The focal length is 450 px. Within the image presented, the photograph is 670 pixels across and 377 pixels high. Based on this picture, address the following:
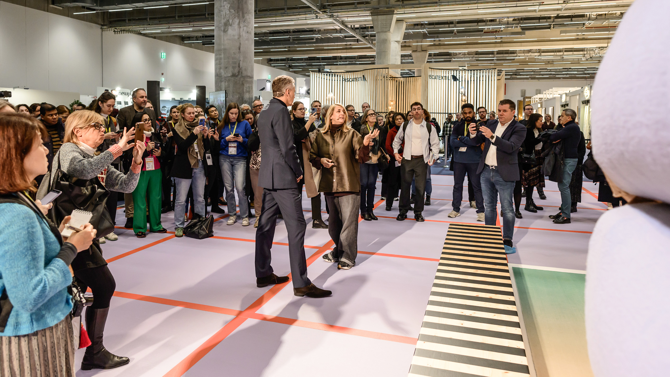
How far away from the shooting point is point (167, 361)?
8.23 feet

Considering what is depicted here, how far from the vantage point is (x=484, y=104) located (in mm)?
12406

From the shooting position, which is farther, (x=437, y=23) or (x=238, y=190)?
(x=437, y=23)

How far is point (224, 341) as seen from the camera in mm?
2730

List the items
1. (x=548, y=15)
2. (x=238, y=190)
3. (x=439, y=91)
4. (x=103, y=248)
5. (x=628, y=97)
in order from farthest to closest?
(x=548, y=15), (x=439, y=91), (x=238, y=190), (x=103, y=248), (x=628, y=97)

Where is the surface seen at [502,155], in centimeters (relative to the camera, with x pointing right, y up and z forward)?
(169, 33, 458)

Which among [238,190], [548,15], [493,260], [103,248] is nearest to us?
[493,260]

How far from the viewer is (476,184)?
6.44 meters

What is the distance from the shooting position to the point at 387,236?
547 cm

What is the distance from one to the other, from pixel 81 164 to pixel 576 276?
157 inches

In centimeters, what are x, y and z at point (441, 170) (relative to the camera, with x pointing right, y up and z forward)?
(304, 53, 1295)

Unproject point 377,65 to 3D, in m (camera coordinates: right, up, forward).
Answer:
(1.27, 3.72, 13.66)

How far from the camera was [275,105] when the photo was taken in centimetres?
347

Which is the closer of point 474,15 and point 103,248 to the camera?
point 103,248

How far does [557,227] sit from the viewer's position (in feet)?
19.7

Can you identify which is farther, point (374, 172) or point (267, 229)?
point (374, 172)

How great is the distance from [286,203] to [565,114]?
4.92 metres

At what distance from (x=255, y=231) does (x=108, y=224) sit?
3.28 meters

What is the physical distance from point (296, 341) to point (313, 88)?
1180 cm

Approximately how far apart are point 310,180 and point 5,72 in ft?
43.1

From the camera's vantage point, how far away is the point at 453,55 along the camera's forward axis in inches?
939

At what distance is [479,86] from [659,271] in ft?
42.4

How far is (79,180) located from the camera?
246 centimetres
